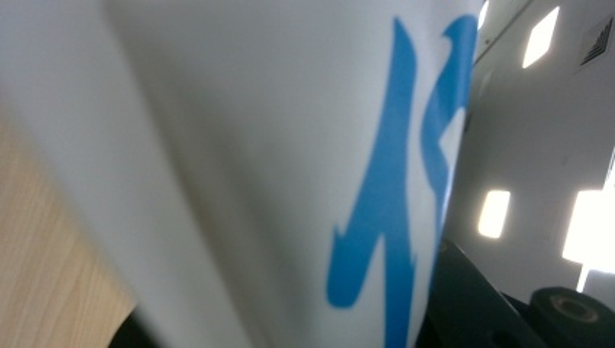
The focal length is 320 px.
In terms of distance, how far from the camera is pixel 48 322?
0.175 metres

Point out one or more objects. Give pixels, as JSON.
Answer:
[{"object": "carton", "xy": [240, 158]}]

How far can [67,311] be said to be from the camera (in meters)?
0.184
